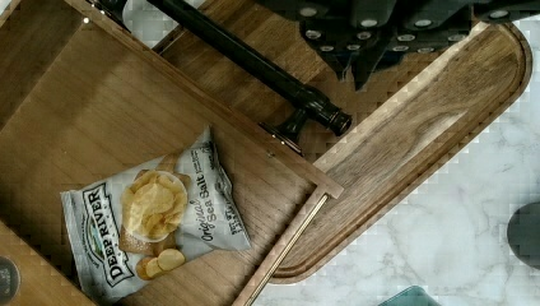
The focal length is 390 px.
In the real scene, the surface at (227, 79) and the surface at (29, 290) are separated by 27.9 cm, point to point.
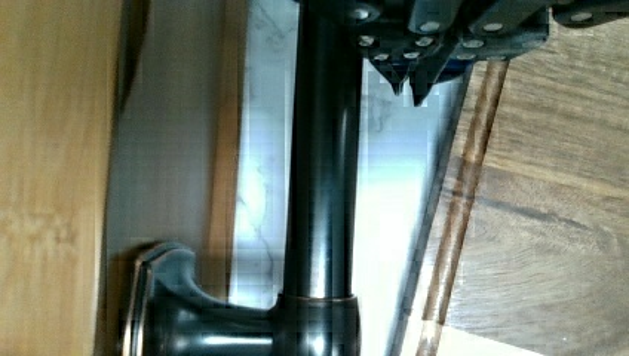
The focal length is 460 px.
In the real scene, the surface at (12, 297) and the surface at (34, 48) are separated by 5.0 cm, point to point.
